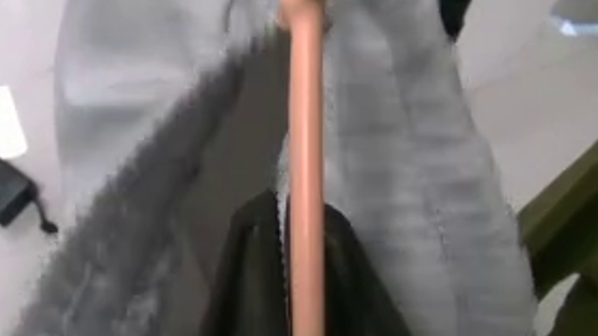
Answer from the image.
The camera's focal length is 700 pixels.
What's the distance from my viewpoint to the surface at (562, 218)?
0.48 m

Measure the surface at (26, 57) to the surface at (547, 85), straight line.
1.07 m

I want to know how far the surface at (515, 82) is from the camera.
1.49 m

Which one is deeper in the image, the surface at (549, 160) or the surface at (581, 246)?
the surface at (549, 160)

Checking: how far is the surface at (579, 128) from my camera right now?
1.45 m

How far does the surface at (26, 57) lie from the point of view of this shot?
1.41 m

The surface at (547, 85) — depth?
1.49 m

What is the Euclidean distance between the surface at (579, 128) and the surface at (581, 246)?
1.01 m

